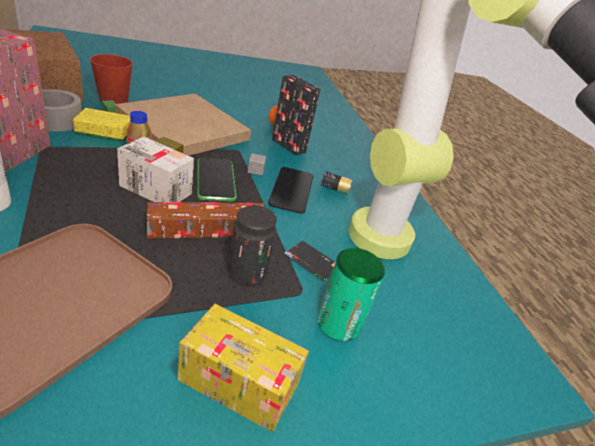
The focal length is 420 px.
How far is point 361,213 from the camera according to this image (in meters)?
0.791

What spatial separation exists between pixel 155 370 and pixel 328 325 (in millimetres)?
222

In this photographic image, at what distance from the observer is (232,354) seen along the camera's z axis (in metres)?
0.461

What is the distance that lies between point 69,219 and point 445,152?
606mm

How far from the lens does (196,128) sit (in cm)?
94.2

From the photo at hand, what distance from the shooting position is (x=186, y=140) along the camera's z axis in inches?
35.18

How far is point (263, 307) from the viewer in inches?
24.11

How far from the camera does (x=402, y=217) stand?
725 millimetres

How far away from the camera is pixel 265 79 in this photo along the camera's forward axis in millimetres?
1374

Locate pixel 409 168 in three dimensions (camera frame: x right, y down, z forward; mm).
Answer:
(173, -84, 637)

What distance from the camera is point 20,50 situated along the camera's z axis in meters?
0.695

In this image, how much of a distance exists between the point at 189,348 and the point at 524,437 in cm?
44.2

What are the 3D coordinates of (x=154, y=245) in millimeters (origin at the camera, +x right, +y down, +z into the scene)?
(-222, 34, 669)

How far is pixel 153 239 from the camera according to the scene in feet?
2.226

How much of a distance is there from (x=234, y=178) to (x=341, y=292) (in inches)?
15.94

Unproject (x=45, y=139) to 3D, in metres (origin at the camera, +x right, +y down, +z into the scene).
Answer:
(-0.470, -0.158, 0.812)

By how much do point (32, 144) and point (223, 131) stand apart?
1.177ft
